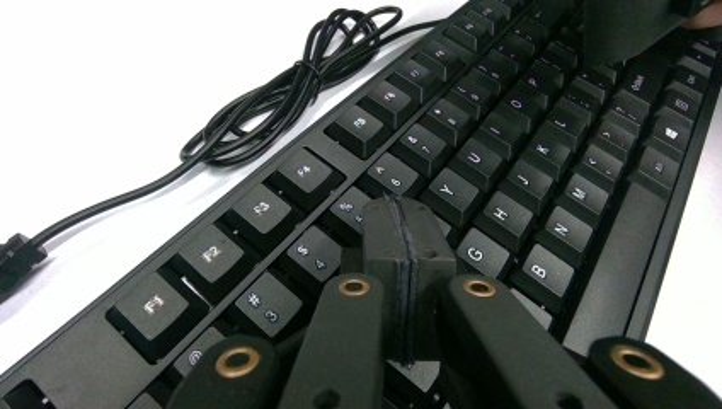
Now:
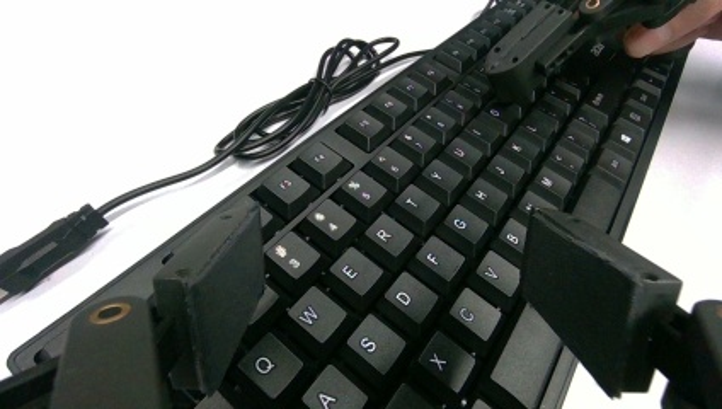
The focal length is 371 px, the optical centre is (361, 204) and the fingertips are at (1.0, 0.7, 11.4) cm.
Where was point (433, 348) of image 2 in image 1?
out of view
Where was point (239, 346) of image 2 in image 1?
out of view
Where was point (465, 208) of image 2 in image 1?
[481, 232]
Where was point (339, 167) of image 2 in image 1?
[328, 181]
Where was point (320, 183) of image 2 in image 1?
[305, 203]
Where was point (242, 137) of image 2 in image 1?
[214, 137]
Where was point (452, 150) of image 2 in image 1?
[465, 155]
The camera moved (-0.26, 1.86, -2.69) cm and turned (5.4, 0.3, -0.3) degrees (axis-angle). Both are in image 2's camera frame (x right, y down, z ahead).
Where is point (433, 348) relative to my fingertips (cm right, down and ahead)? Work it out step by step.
Same point in image 1: out of view, so can't triangulate
Depth ≈ 11.1 cm
Right of the camera = (x - centre x) * depth / focal length = (433 - 361) * 11.1 / 371 = 2.2 cm
Down from the camera = (y - centre y) * depth / focal length = (348 - 204) * 11.1 / 371 = 4.3 cm
Offset = (right, down, depth) - fingertips = (2.2, 4.3, 11.1) - (1.0, 0.7, 11.4) = (1.2, 3.6, -0.3) cm
Between the fingers? no
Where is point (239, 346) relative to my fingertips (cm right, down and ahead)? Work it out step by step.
Same point in image 1: out of view, so can't triangulate
Depth ≈ 10.6 cm
Right of the camera = (x - centre x) * depth / focal length = (239 - 361) * 10.6 / 371 = -3.5 cm
Down from the camera = (y - centre y) * depth / focal length = (346 - 204) * 10.6 / 371 = 4.1 cm
Offset = (right, down, depth) - fingertips = (-3.5, 4.1, 10.6) - (1.0, 0.7, 11.4) = (-4.5, 3.4, -0.8) cm
Between the fingers? no
